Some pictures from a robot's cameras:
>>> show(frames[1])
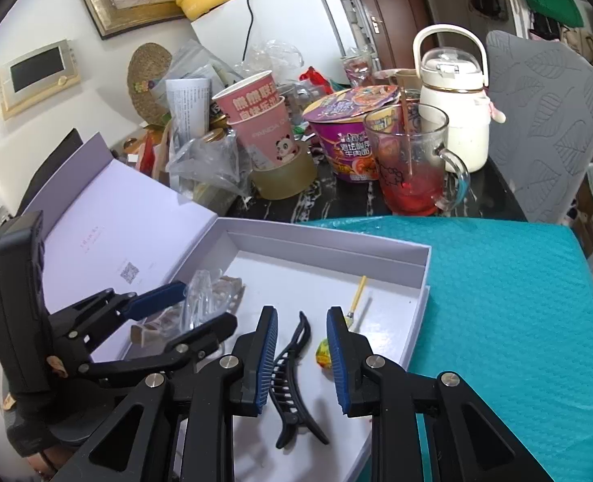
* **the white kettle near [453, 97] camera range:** 20.5 centimeters.
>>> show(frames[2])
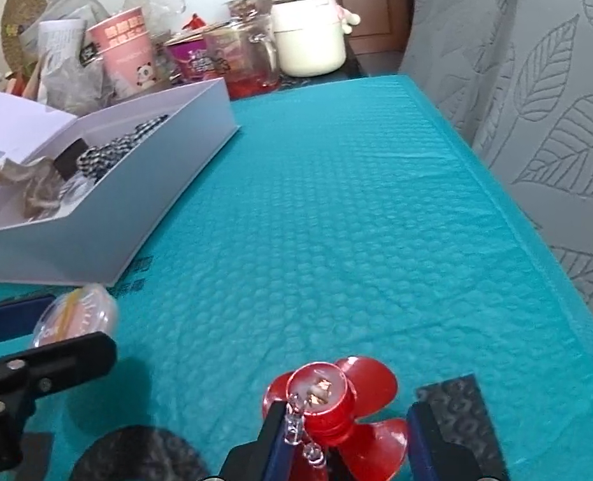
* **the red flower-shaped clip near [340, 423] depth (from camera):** 9.7 centimeters.
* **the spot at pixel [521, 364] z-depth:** 12.8 centimeters.
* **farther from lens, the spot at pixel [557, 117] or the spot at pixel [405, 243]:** The spot at pixel [557, 117].
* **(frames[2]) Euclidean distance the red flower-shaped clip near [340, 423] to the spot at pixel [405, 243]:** 12.2 centimeters.
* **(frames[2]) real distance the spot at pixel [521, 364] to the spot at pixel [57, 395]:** 22.9 centimeters.
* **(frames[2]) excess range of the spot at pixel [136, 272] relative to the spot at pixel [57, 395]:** 6.6 centimeters.
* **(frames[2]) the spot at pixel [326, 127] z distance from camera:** 33.5 centimeters.
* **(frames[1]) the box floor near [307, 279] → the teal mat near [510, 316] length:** 19.1 centimeters.
